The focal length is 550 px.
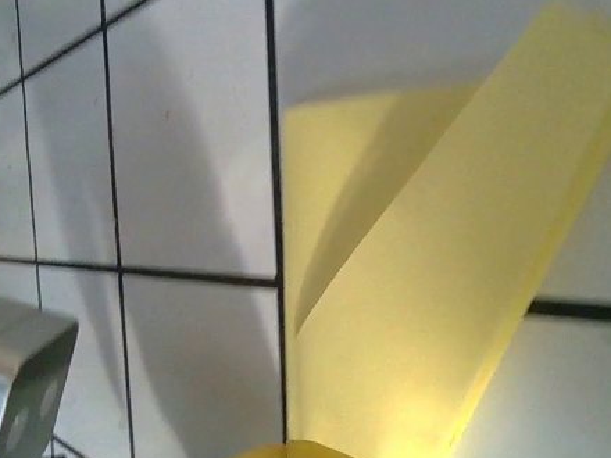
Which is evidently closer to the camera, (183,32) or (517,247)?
(517,247)

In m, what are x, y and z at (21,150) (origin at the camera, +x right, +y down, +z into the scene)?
(-0.160, -0.044, 0.302)

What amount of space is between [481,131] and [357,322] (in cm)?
5.4

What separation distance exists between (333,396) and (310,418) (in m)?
0.012

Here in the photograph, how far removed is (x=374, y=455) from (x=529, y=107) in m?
0.088

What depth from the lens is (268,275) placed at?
0.528 feet

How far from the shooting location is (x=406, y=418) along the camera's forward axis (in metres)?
0.128

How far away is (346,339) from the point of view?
0.459 feet

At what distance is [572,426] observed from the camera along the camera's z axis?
10.3 centimetres

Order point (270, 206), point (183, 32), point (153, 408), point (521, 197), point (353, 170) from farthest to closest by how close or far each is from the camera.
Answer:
point (153, 408) > point (183, 32) > point (270, 206) > point (353, 170) > point (521, 197)

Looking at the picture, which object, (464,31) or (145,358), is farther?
(145,358)

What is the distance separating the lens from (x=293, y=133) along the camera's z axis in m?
0.152

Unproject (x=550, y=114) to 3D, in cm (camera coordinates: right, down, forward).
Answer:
(4.5, -2.1, 10.5)

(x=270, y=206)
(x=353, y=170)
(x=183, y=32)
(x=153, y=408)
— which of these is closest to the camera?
(x=353, y=170)

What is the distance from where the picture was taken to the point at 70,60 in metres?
0.250

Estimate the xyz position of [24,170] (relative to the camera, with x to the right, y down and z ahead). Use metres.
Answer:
(-0.157, -0.033, 0.300)

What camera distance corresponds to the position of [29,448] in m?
0.132

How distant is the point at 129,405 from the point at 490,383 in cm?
16.8

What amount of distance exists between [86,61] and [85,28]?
0.55 inches

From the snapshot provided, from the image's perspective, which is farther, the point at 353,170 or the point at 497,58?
the point at 353,170

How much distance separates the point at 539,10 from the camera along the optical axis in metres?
0.106

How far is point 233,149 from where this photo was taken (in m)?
0.170

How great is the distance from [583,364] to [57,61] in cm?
25.4
